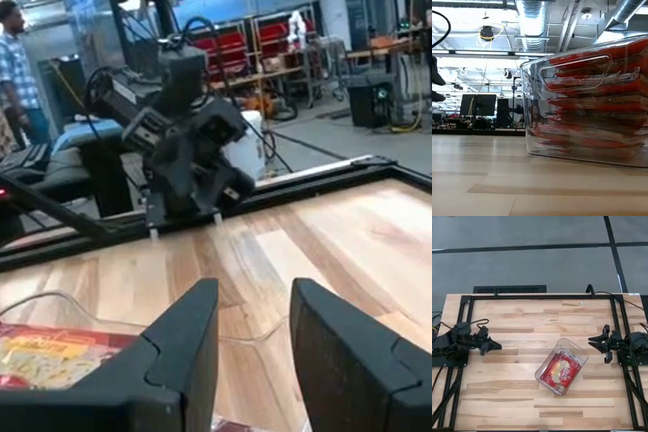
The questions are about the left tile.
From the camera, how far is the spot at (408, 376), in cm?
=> 6 cm
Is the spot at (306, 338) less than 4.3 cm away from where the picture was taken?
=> no
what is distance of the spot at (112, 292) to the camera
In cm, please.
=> 57 cm
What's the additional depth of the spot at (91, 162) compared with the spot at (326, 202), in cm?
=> 52 cm
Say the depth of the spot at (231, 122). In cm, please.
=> 60 cm
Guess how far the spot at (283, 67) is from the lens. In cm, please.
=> 561 cm
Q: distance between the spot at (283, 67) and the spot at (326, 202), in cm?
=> 527 cm
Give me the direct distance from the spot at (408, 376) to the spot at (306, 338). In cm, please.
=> 3 cm
